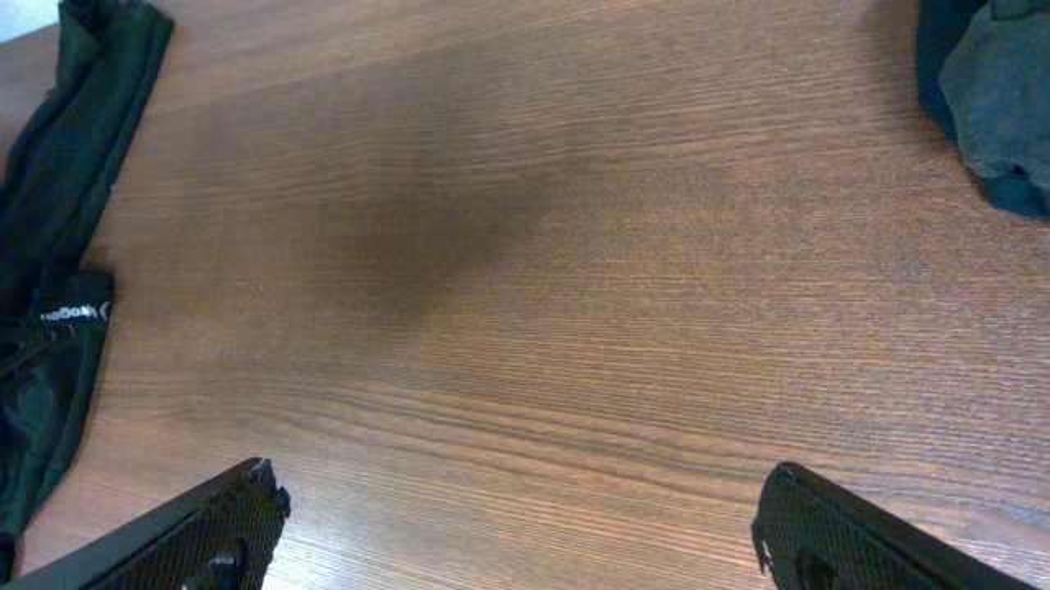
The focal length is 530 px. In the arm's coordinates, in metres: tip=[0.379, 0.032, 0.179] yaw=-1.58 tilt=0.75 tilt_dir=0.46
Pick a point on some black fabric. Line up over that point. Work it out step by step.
Black fabric: pixel (1011, 195)
Going straight down, the gripper lands at: (669, 441)
Gap right in the picture ~ 0.147 m
Gap up in the picture ~ 0.102 m
Picture right, in the arm's axes = (cos(yaw), sin(yaw)) = (cos(-1.58), sin(-1.58)) = (-0.009, -1.000)
Picture up, in the arm's axes = (-sin(yaw), cos(yaw)) = (1.000, -0.009)
Move = gap right * picture right + gap up * picture up = 0.147 * (-0.009, -1.000) + 0.102 * (1.000, -0.009) = (0.101, -0.148) m
Target = tip + move = (0.379, 0.032) + (0.101, -0.148) = (0.480, -0.116) m
Distance to move = sqrt(0.101**2 + (-0.148)**2) = 0.179 m
Lined up before the move (within 0.02 m)? 0.179 >= 0.02, so no
